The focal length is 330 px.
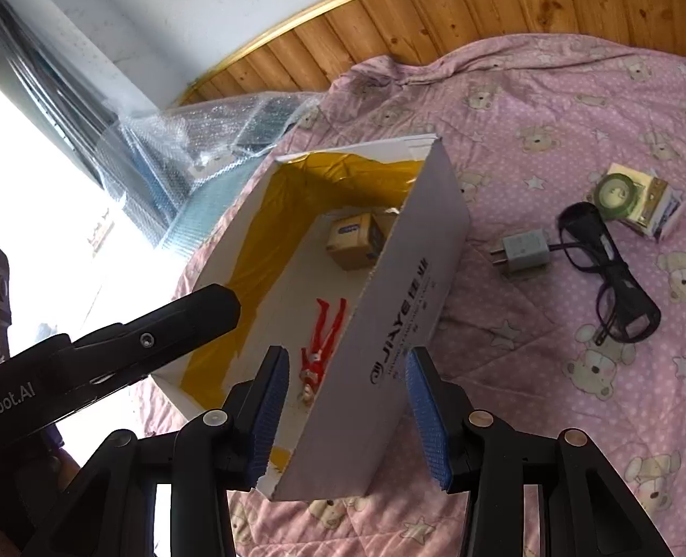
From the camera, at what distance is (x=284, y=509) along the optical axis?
27.3cm

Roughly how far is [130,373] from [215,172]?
0.893 metres

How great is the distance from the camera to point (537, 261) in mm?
275

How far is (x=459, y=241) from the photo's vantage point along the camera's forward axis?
12.71 inches

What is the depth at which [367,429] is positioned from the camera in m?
0.233

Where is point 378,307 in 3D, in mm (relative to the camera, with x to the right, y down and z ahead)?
(24, 20, 224)

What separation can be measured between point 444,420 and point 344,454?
161 millimetres

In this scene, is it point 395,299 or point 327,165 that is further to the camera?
point 327,165

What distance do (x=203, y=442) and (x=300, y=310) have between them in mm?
336

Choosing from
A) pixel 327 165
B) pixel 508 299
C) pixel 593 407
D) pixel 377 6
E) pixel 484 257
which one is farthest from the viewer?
pixel 377 6

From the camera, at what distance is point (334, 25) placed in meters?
0.524

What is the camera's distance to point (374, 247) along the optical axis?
1.201 ft

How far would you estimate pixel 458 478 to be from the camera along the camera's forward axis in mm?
64

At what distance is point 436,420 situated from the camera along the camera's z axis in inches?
3.28

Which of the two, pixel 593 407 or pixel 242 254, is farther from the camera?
pixel 242 254

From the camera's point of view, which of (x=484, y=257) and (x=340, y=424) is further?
(x=484, y=257)

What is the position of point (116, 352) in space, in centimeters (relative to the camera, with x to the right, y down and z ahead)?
(-6.8, 2.3, 8.2)

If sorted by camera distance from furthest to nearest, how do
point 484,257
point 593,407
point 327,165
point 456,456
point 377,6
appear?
1. point 377,6
2. point 327,165
3. point 484,257
4. point 593,407
5. point 456,456

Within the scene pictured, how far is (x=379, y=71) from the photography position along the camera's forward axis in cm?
56.4

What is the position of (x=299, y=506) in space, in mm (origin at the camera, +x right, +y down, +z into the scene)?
(-43, 226, 270)

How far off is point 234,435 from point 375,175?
322 millimetres

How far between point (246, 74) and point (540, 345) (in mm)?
890

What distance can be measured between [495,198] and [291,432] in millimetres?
344
